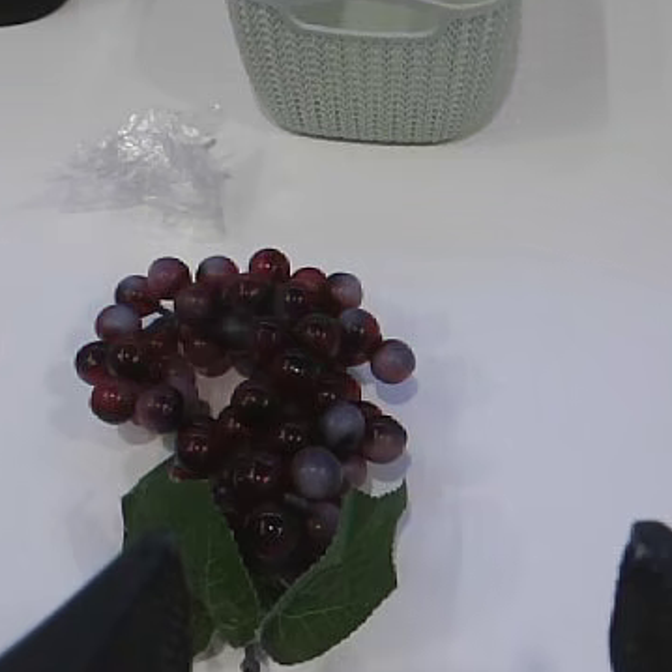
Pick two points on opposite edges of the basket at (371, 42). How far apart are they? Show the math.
True size ≈ 14.6 cm
Edges: (238, 43), (517, 43)
Size in pixels = 517 − 238 = 279 px
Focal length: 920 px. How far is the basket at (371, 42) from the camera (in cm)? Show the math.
Distance = focal length × true size ÷ size in pixels = 920 × 14.6 ÷ 279 = 48.1 cm
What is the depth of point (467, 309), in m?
0.434
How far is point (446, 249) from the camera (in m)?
0.459
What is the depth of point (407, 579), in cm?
35.2
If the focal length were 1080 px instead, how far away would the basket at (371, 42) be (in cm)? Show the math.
Distance = focal length × true size ÷ size in pixels = 1080 × 14.6 ÷ 279 = 56.5 cm
